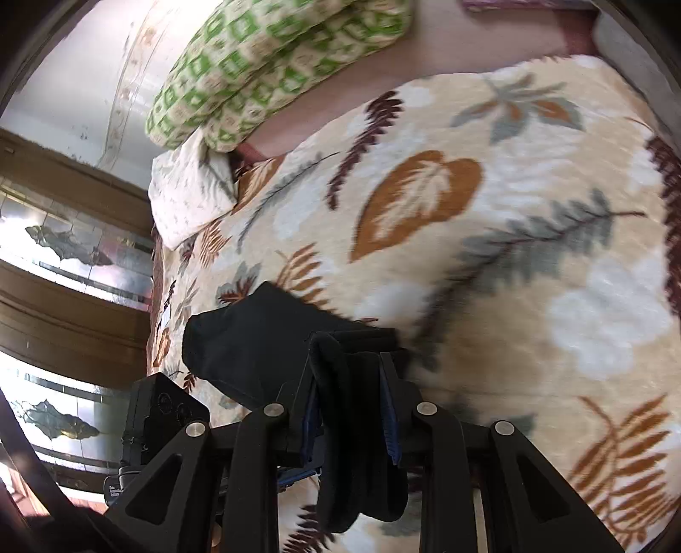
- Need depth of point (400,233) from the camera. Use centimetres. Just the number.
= 25.2
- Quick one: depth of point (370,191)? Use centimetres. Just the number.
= 29.4
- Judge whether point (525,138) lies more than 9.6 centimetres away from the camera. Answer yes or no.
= Yes
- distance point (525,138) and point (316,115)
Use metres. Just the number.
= 0.352
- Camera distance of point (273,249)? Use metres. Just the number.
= 0.386
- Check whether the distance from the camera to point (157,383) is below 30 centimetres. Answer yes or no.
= Yes
